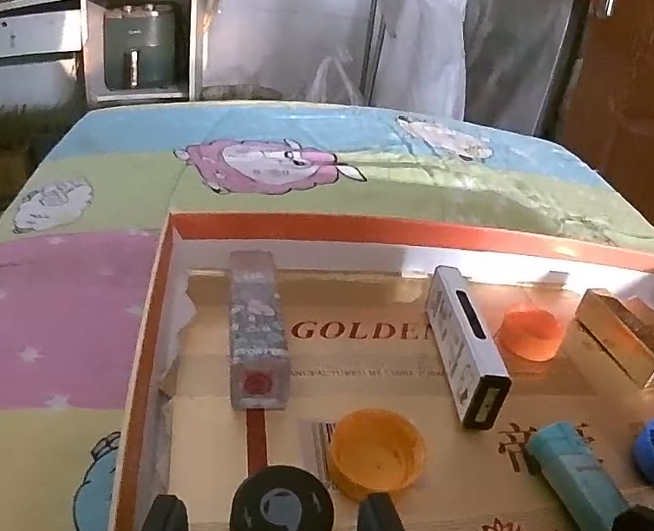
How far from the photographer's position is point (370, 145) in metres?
0.427

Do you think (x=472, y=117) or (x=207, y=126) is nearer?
(x=207, y=126)

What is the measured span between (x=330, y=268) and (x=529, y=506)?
141mm

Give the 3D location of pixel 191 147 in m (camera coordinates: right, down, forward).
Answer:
(-0.104, -0.096, 0.389)

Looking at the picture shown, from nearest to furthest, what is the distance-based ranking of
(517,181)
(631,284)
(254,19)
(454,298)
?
(454,298) → (631,284) → (517,181) → (254,19)

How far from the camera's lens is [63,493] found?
0.444ft

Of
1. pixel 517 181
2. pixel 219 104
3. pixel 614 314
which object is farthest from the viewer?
pixel 219 104

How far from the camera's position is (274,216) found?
23.4 cm

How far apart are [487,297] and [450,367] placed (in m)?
0.072

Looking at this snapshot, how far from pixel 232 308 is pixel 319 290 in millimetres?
61

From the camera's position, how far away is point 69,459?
0.480 ft

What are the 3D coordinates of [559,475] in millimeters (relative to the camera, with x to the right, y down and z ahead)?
(82, 68, 153)

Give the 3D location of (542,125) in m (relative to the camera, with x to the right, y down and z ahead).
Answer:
(0.527, -0.365, 1.159)

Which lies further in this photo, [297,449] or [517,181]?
[517,181]

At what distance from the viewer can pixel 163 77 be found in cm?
150.5

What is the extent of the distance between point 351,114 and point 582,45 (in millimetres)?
800

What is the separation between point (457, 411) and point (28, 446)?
0.157 metres

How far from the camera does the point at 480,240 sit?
254mm

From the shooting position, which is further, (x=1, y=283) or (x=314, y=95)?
(x=314, y=95)

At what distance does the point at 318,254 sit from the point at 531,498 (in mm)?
143

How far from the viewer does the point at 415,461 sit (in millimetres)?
151

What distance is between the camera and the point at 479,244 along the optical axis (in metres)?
0.255

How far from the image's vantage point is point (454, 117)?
4.500 feet
